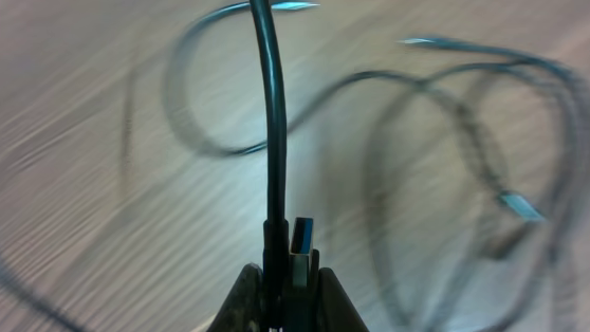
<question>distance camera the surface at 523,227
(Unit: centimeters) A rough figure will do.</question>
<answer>Approx. 28 cm</answer>
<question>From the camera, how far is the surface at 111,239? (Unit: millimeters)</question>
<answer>Approx. 299 mm</answer>
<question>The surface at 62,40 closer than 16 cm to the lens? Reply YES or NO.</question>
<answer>NO</answer>
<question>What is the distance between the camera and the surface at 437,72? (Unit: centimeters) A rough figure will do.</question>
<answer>Approx. 28 cm</answer>
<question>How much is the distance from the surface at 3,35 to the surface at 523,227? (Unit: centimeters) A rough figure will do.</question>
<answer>Approx. 47 cm</answer>
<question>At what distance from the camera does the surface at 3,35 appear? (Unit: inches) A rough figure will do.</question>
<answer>Approx. 12 in</answer>
